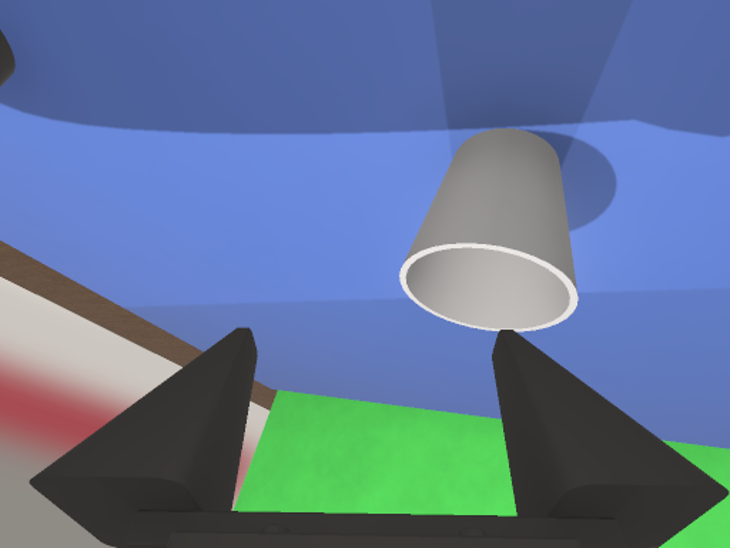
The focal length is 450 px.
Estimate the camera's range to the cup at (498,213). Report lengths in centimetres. ~17.7 cm.
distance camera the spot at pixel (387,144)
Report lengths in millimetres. ~242 mm.
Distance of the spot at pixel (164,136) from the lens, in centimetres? ~29.0 cm.
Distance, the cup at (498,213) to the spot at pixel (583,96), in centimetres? ~6.5 cm.
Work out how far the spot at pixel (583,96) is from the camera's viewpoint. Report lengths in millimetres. ~188 mm.
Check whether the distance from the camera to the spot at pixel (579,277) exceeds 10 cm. Yes.
